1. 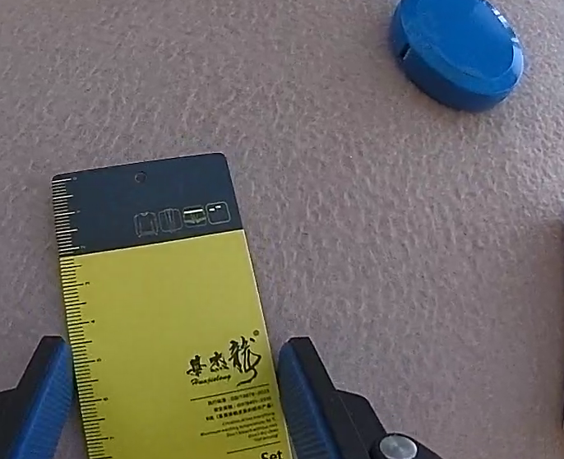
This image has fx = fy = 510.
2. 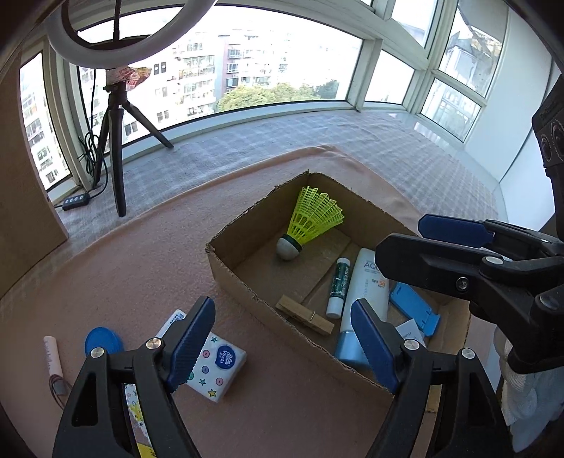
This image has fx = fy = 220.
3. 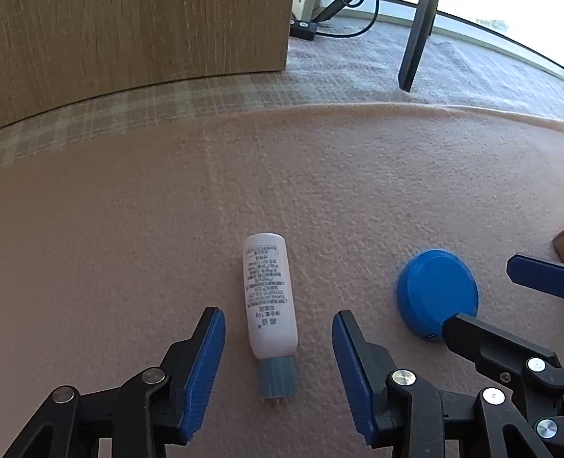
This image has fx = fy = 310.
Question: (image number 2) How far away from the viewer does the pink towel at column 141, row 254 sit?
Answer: ~226 millimeters

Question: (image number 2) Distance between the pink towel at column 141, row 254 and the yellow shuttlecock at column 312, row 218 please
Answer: ~211 millimeters

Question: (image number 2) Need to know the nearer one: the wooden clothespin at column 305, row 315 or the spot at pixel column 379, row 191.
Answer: the wooden clothespin at column 305, row 315

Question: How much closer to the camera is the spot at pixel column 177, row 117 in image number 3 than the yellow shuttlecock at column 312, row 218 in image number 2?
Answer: 40 millimeters

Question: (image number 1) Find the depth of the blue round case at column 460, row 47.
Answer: ~157 millimeters

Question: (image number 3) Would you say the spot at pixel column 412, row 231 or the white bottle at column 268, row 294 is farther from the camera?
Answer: the spot at pixel column 412, row 231

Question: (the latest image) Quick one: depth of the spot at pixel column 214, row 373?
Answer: ~96 millimeters

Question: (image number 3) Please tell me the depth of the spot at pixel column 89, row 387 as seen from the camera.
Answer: ~112 millimeters

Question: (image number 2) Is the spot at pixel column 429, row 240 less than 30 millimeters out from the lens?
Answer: no

